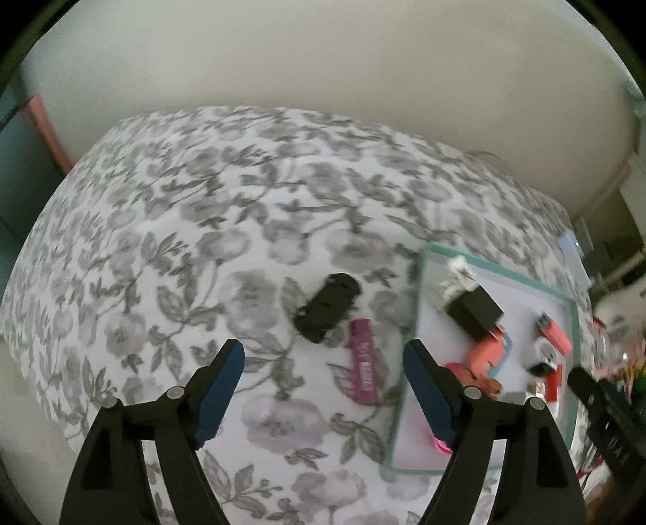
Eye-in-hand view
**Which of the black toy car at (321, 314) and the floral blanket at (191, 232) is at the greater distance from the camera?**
The floral blanket is more distant.

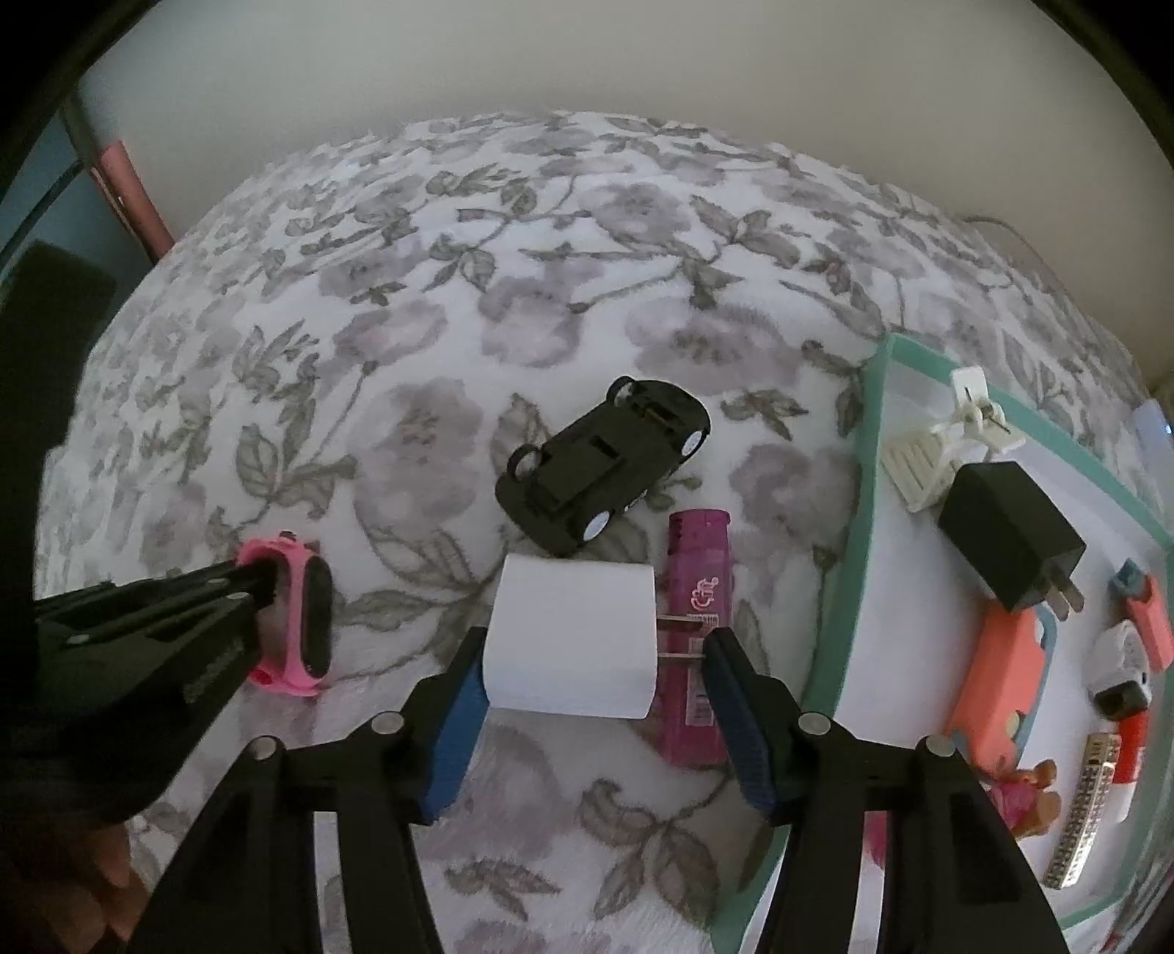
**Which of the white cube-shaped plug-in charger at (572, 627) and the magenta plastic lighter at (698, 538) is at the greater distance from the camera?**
The magenta plastic lighter is more distant.

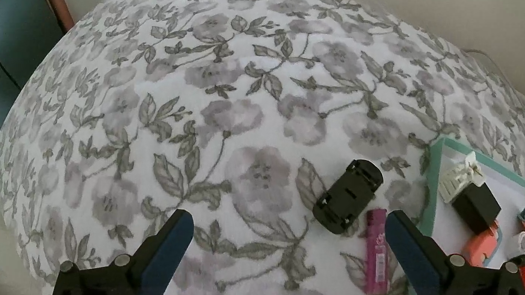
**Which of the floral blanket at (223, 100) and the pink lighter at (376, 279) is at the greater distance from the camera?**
The floral blanket is more distant.

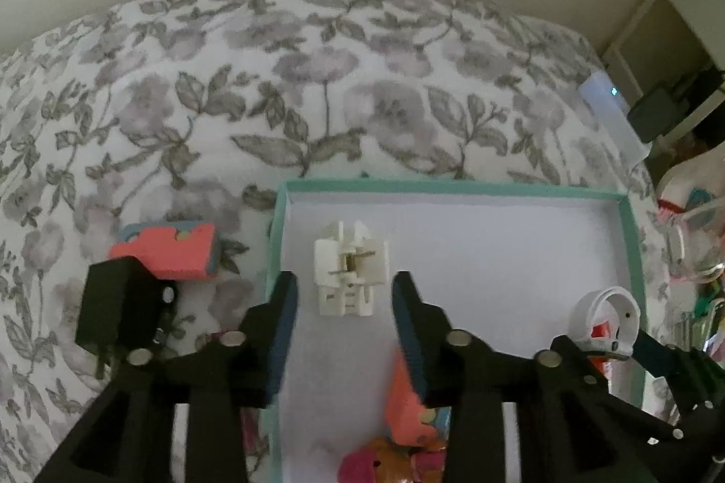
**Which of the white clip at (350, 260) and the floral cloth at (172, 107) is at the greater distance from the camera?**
The floral cloth is more distant.

